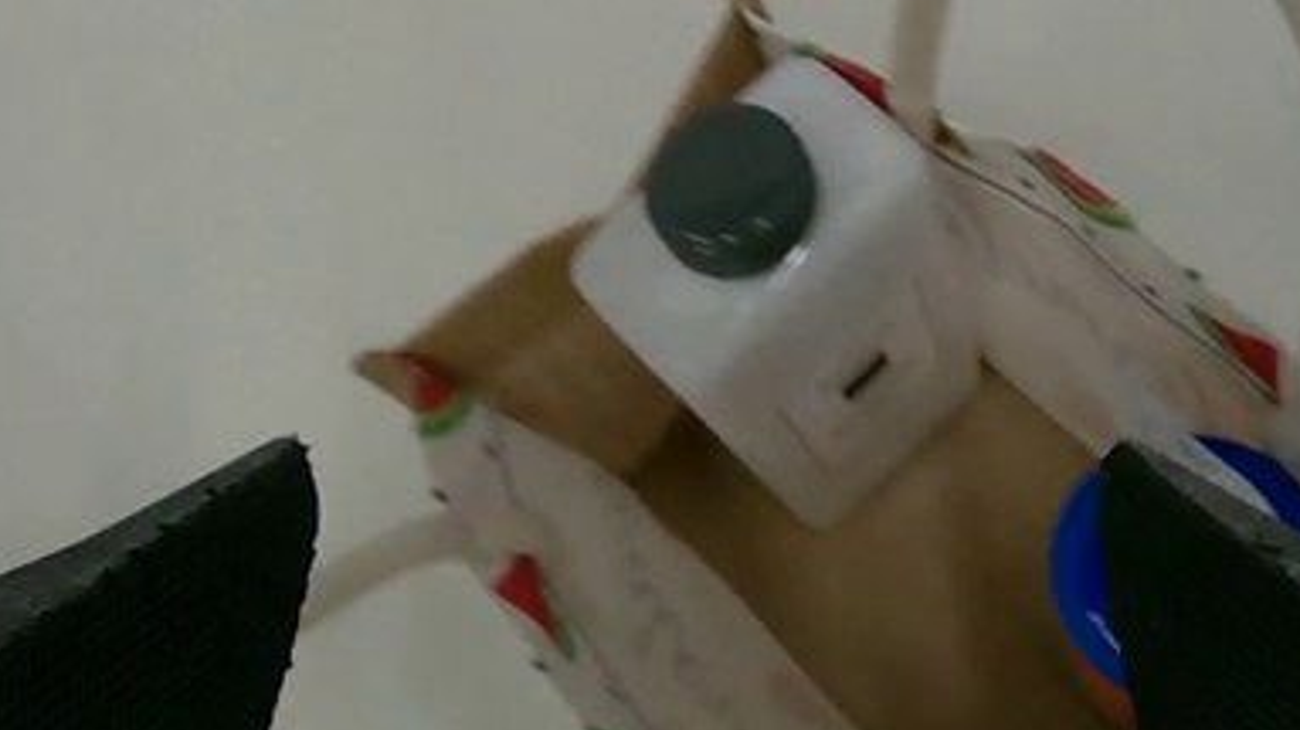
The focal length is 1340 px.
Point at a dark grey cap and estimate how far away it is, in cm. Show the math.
Position in the image: (728, 191)
Edges: (672, 252), (792, 132)
Span in the image = sqrt((792 - 672)^2 + (252 - 132)^2) = 170 px
Actual span: about 3.4 cm
Depth = focal length * actual span / span in the image = 1340 * 3.4 / 170 = 26.8 cm
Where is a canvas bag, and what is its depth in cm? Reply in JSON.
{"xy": [850, 707], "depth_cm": 39.7}
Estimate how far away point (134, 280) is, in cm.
52.5
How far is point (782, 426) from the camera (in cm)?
32.0
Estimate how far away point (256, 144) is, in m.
0.536
